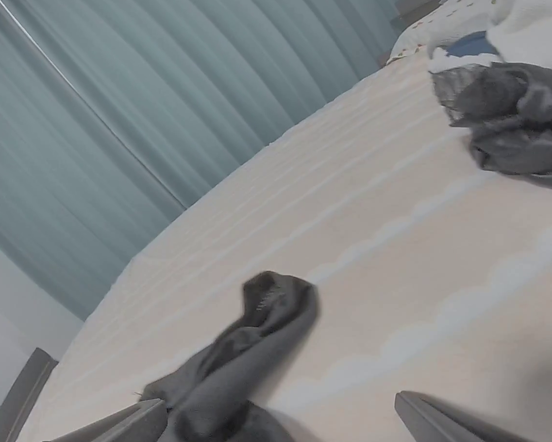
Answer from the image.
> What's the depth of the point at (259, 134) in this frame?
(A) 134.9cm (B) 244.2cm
A
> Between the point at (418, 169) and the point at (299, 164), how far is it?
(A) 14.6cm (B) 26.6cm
B
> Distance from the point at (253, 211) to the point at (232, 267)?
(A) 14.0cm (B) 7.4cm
A
